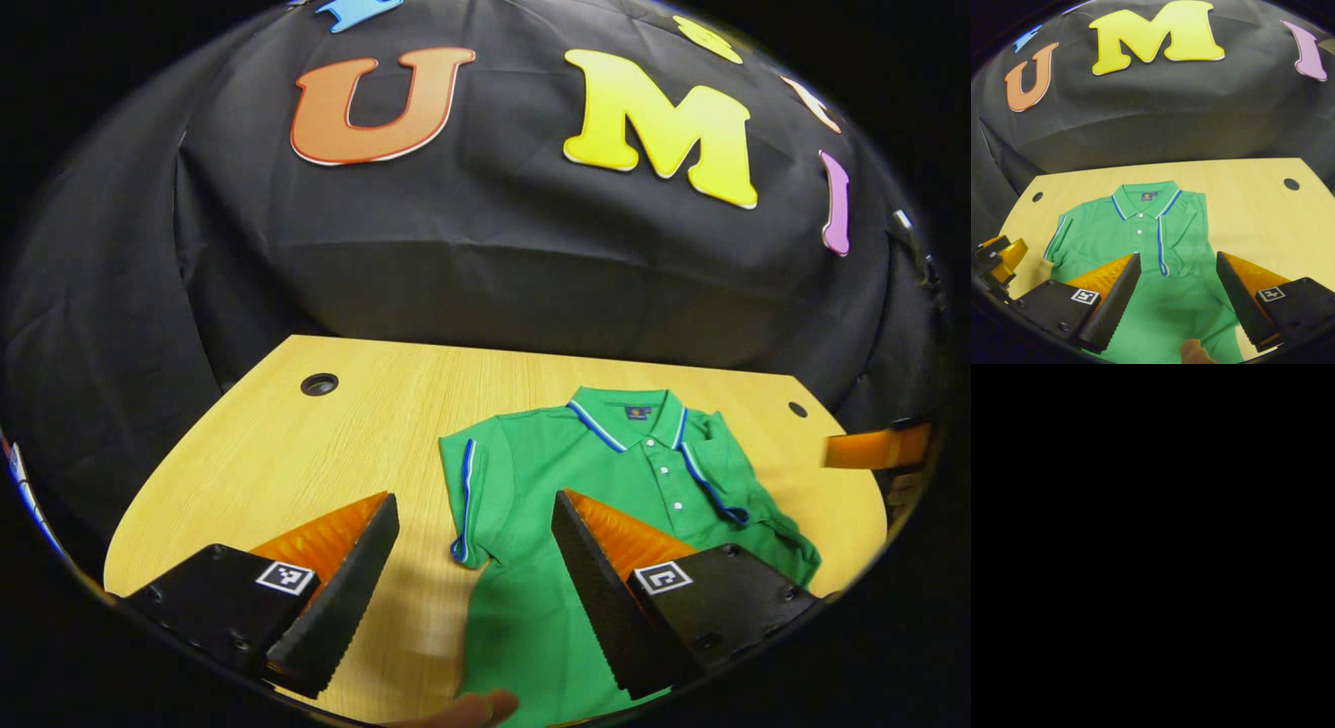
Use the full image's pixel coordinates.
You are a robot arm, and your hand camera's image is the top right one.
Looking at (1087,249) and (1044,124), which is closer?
(1087,249)

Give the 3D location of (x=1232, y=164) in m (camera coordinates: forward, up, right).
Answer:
(0.471, 0.067, 0.252)

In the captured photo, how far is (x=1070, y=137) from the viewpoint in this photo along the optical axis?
1.563 feet

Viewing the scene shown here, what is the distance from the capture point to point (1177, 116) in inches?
15.94

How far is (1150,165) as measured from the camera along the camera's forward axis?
0.54 metres

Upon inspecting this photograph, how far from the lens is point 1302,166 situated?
392 millimetres

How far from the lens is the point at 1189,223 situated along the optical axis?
32.0cm

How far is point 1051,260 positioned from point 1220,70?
2.150 ft

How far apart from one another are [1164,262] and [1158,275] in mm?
32

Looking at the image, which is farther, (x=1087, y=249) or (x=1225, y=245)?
(x=1087, y=249)

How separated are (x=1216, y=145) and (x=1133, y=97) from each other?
0.29m

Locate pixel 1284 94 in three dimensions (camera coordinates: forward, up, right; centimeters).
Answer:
(27.8, 29.4, 35.7)

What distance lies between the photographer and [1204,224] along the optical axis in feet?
1.02

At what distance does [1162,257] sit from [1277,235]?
0.24m

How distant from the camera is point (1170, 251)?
0.892 ft

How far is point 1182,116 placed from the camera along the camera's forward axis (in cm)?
40.4

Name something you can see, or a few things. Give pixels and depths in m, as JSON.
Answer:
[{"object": "small dark neck label", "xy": [1146, 196], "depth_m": 0.414}, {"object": "green shirt", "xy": [1134, 237], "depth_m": 0.318}, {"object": "table", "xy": [1280, 227], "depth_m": 0.256}]

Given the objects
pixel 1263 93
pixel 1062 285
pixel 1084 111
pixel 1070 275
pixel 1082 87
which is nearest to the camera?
pixel 1062 285
